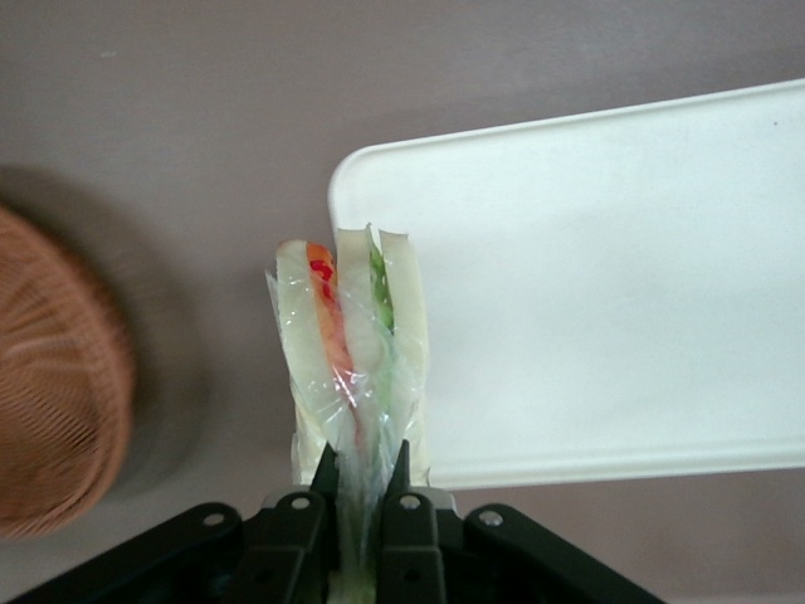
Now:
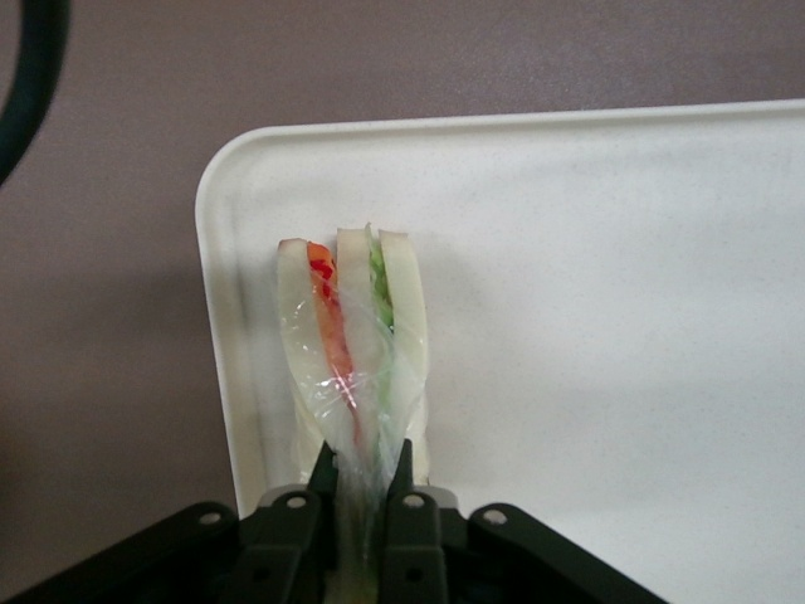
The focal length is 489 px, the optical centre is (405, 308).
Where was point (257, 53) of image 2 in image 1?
[355, 101]
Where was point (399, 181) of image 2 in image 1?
[445, 170]
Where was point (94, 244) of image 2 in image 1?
[265, 225]
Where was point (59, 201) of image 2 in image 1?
[243, 201]
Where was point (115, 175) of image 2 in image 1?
[275, 182]
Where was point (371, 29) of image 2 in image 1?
[422, 80]
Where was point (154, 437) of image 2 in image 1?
hidden
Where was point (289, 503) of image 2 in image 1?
on the gripper
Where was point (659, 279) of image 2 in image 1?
[613, 215]
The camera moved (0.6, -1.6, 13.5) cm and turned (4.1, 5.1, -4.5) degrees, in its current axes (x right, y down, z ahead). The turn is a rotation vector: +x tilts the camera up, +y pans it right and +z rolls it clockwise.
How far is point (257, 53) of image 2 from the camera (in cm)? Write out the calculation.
In image 1: (355, 101)
Lens distortion: small
Corrected for the turn = (355, 101) rotated by (-4.1, -5.1, 4.5) degrees = (327, 134)
Parallax in y = 134 - 53 = 81 px
Pixels from centre = 134 - 308 = -174 px
Depth = (focal length * move down - pixels from centre * move ahead) / parallax = (489 * (-1.6) - (-174) * 13.5) / 81 = (-782.4 - (-2349)) / 81 = 1566.6 / 81 = 19.3 cm
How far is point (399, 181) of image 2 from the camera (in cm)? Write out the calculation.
In image 1: (445, 170)
Lens distortion: small
Corrected for the turn = (445, 170) rotated by (-4.1, -5.1, 4.5) degrees = (410, 209)
Parallax in y = 209 - 181 = 28 px
Pixels from centre = 209 - 308 = -99 px
Depth = (focal length * move down - pixels from centre * move ahead) / parallax = (489 * (-1.6) - (-99) * 13.5) / 28 = (-782.4 - (-1336.5)) / 28 = 554.1 / 28 = 19.8 cm
